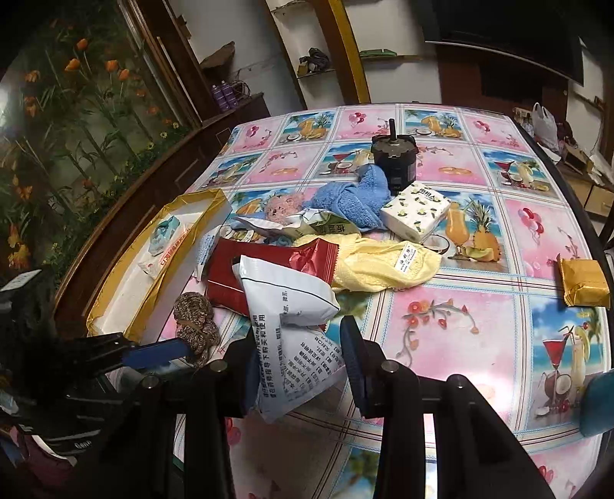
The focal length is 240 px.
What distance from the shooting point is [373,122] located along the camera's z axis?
43.3cm

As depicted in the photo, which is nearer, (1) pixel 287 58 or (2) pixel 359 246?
(2) pixel 359 246

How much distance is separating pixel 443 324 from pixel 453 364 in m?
0.036

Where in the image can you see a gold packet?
[583, 280]

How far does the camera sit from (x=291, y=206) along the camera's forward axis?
25.9 centimetres

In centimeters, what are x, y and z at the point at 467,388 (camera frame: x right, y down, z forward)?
(5.7, 4.5, 5.9)

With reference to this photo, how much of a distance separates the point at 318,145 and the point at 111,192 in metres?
1.037

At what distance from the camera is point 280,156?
457 millimetres

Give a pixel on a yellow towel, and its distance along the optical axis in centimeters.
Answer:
(384,265), 20.0 centimeters

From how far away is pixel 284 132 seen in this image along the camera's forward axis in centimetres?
51.5

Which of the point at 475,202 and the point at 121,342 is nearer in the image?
the point at 121,342

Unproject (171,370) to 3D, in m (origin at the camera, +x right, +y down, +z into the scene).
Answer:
(-0.146, 0.122, 0.211)

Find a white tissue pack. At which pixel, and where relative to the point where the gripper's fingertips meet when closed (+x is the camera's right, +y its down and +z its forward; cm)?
(415, 211), offset (11.4, -8.7, 9.4)

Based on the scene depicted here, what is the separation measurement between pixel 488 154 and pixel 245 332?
1.505 feet

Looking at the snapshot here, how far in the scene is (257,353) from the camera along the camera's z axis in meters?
0.091

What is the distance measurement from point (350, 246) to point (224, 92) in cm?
156.3

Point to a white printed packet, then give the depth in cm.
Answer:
(292,319), 10.1 cm

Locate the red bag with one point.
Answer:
(229,275)

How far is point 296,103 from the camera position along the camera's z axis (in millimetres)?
1471

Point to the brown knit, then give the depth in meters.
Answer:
(196,323), 0.203 meters

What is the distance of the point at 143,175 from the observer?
95.3 cm

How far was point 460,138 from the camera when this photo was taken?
0.333m
